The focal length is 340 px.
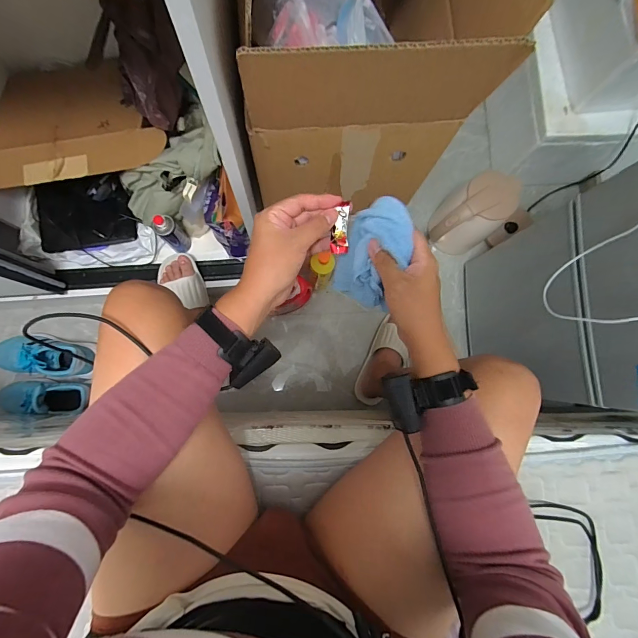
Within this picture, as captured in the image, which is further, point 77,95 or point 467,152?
point 467,152

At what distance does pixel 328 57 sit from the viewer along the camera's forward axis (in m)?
0.28

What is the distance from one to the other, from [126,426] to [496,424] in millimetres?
430

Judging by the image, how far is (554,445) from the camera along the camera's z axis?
1.823 ft

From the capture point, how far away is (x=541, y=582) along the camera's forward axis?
323 millimetres

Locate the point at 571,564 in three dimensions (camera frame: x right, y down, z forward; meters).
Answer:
(0.386, 0.377, 0.527)

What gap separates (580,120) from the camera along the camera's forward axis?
3.043 ft

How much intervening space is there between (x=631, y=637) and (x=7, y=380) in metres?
1.48

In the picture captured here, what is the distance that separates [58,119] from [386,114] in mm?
796

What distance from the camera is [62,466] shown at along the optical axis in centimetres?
30.7

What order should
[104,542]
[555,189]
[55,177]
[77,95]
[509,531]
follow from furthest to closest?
[555,189] > [77,95] > [55,177] > [509,531] > [104,542]

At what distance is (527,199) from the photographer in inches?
45.93

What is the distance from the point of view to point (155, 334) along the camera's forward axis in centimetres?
41.7

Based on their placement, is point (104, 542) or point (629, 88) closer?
point (104, 542)

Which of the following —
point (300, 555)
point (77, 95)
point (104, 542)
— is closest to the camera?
point (104, 542)

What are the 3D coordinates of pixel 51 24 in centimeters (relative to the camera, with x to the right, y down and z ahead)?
(-60.6, -66.5, 77.7)

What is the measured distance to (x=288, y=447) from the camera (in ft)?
1.79

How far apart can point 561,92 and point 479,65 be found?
33.86 inches

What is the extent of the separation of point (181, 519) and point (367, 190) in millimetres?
527

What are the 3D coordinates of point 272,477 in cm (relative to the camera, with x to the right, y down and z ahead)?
(-7.4, 25.0, 53.0)

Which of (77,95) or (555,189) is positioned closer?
(77,95)

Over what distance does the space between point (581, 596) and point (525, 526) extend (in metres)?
0.32

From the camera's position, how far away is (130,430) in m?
0.33
